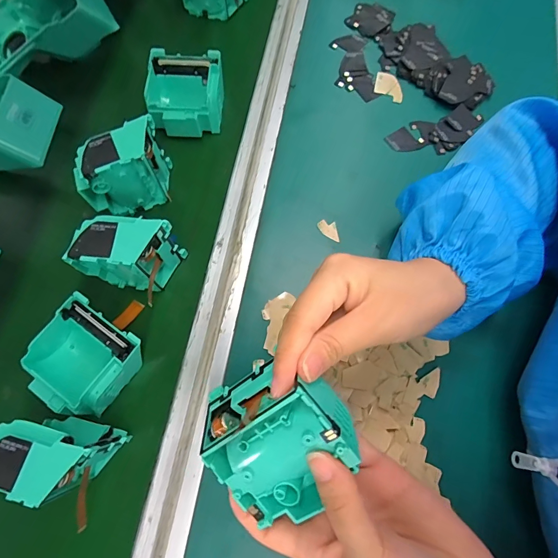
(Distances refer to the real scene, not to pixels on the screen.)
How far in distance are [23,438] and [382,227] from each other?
1.080 feet

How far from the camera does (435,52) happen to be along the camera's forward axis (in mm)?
404

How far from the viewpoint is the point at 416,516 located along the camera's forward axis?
0.192m

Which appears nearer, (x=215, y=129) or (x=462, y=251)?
(x=462, y=251)

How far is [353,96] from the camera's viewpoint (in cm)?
39.9

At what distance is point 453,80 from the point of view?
1.277 feet

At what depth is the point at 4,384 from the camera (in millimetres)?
322

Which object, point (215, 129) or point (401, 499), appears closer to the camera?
point (401, 499)

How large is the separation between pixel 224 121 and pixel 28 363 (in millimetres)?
297

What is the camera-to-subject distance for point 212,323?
1.061 feet

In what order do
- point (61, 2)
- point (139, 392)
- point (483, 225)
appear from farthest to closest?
point (61, 2) → point (139, 392) → point (483, 225)

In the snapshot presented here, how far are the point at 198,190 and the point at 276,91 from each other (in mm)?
143

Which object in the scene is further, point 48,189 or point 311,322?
point 48,189

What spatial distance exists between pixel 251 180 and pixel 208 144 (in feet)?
0.232

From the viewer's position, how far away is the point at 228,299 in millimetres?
329

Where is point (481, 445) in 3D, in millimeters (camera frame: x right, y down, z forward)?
(169, 139, 298)

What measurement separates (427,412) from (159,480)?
0.228 meters

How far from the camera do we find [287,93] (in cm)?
39.9

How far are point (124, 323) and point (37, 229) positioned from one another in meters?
0.148

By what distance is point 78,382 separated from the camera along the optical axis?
0.963 ft

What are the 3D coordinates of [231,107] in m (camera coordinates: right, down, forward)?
(-0.053, -0.190, 0.396)

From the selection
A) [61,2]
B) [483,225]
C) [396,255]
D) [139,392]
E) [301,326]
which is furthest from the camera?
[61,2]

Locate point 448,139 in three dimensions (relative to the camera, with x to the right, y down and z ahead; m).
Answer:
(0.181, -0.148, 0.381)
